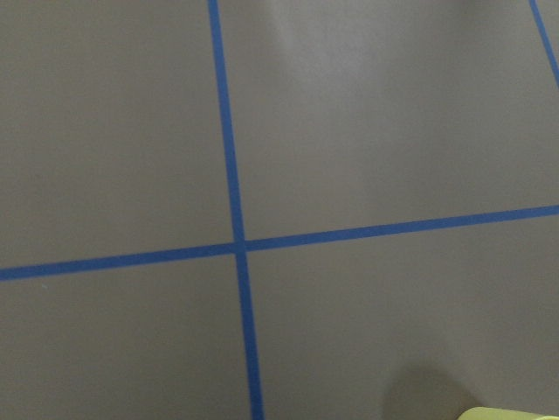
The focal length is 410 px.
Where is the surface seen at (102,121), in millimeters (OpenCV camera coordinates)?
(-160, -82, 366)

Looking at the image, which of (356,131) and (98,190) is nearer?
(98,190)

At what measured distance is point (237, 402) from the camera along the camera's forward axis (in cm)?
32.8

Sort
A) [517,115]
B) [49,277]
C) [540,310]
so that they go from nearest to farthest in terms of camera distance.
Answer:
[49,277] < [540,310] < [517,115]

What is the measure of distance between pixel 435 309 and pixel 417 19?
0.32 meters

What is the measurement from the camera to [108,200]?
35.0cm

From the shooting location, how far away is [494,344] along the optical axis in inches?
14.95

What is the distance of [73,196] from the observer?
0.34m

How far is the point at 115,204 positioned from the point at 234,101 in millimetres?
147

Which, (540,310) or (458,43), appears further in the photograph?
(458,43)

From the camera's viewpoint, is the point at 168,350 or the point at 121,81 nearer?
the point at 168,350

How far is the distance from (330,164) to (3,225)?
288 mm

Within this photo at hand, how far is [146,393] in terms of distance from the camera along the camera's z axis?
0.32 meters

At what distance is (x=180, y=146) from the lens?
0.37 m

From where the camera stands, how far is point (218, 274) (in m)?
0.35

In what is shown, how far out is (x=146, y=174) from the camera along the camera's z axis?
0.36 m

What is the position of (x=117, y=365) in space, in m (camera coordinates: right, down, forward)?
(-0.128, 0.120, 0.319)

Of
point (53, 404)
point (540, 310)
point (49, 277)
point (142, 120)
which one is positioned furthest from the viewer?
point (540, 310)

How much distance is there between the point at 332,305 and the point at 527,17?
16.93 inches

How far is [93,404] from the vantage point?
0.31 m

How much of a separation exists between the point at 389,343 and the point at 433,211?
5.34 inches

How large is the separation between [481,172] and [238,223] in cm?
26.0

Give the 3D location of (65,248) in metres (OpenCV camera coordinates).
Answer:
(-0.176, 0.030, 0.334)
